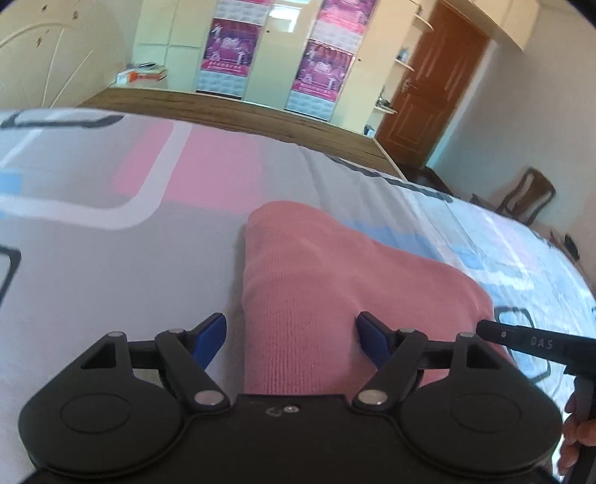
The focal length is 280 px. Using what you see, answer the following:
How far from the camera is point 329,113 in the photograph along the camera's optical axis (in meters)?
2.137

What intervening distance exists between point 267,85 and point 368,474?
91.82 inches

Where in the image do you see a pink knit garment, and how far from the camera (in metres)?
[316,283], 0.145 metres

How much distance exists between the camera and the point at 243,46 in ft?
5.422

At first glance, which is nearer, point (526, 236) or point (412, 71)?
point (526, 236)

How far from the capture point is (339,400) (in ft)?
0.194

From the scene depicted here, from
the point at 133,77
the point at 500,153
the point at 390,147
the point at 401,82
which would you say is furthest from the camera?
the point at 390,147

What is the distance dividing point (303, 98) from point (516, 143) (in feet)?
6.833

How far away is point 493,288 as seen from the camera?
0.284 meters

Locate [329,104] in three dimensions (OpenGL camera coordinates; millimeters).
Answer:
(311, 1246, -2074)

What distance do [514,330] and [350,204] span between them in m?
0.211

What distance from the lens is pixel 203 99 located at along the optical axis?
57.85 inches

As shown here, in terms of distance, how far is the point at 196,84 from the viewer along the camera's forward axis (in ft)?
5.961

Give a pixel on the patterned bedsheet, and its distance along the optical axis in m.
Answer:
(93, 260), 0.158 m

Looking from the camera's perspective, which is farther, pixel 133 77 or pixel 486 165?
pixel 486 165

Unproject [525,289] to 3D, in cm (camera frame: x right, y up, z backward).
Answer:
(36.2, -5.8, -31.4)

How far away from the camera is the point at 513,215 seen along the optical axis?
182.9cm

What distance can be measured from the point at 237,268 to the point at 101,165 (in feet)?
0.620

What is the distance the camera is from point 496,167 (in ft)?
6.965
